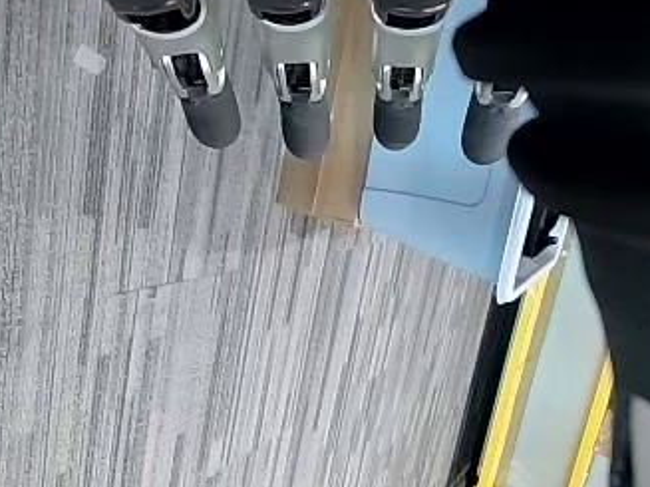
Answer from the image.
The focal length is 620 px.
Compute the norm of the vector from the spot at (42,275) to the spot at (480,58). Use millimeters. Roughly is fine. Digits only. 683
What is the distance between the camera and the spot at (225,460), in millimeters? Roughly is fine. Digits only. 1066
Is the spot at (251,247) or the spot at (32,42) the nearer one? spot at (32,42)
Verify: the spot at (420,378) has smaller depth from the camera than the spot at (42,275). Nope.
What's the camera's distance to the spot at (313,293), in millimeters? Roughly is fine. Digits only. 1131
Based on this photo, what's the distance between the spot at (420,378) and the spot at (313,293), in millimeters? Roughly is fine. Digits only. 748
